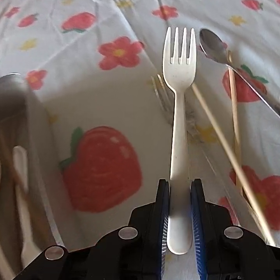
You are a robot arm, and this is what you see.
The camera sees the small metal spoon at (214, 47) at a depth of 9.2 inches.
The point at (66, 168) has a depth from the camera of 8.2 inches.
In camera coordinates, the point at (123, 91) has a depth of 9.4 inches.
In this photo, of the point at (28, 114) and the point at (109, 46), the more distant one is the point at (109, 46).
Looking at the point at (233, 142) and the point at (15, 28), the one further back is the point at (15, 28).
From the viewpoint of this photo, the point at (65, 58) is 10.7 inches away.
